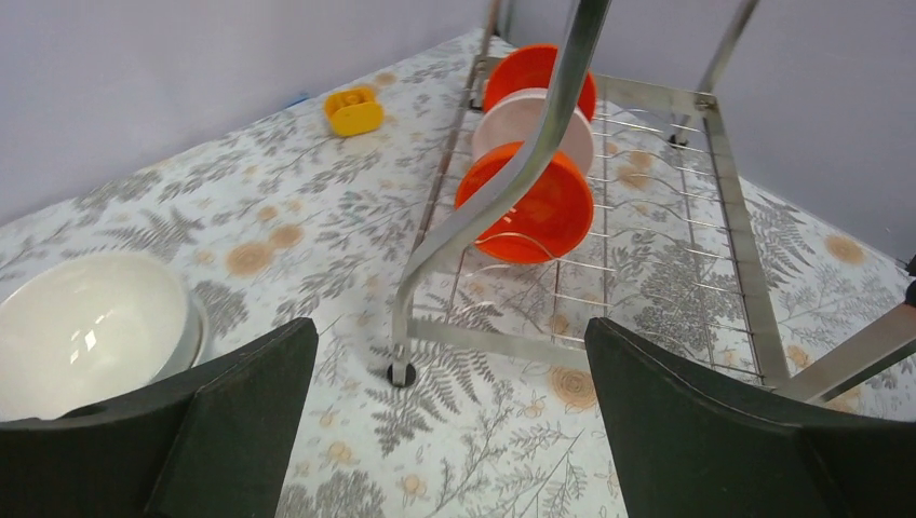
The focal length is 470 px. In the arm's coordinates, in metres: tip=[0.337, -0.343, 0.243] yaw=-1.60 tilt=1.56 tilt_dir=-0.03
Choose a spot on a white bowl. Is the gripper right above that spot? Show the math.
White bowl: pixel (99, 321)
Going straight down, the gripper lands at: (428, 493)
Offset right in the picture ≈ -0.231 m
Offset up in the picture ≈ 0.087 m
Picture right, in the arm's axes = (cos(yaw), sin(yaw)) = (cos(-1.60), sin(-1.60)) = (-0.029, -1.000)
Picture up, in the arm's axes = (-sin(yaw), cos(yaw)) = (1.000, -0.029)
Move = offset right * picture right + offset up * picture up = -0.231 * (-0.029, -1.000) + 0.087 * (1.000, -0.029) = (0.094, 0.228) m
New position = tip + move = (0.337, -0.343) + (0.094, 0.228) = (0.431, -0.115) m
Distance to move = sqrt(0.094^2 + 0.228^2) = 0.247 m
Lined up (within 0.02 m)? 0.247 >= 0.02, so no
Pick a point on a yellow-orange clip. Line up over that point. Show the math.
Yellow-orange clip: pixel (354, 113)
Going straight down, the gripper lands at: (428, 493)
Offset right in the picture ≈ -0.102 m
Offset up in the picture ≈ 0.386 m
Picture right, in the arm's axes = (cos(yaw), sin(yaw)) = (cos(-1.60), sin(-1.60)) = (-0.029, -1.000)
Picture up, in the arm's axes = (-sin(yaw), cos(yaw)) = (1.000, -0.029)
Move = offset right * picture right + offset up * picture up = -0.102 * (-0.029, -1.000) + 0.386 * (1.000, -0.029) = (0.389, 0.091) m
New position = tip + move = (0.337, -0.343) + (0.389, 0.091) = (0.726, -0.252) m
Distance to move = sqrt(0.389^2 + 0.091^2) = 0.400 m
Lined up to begin with (within 0.02 m)? 0.400 >= 0.02, so no
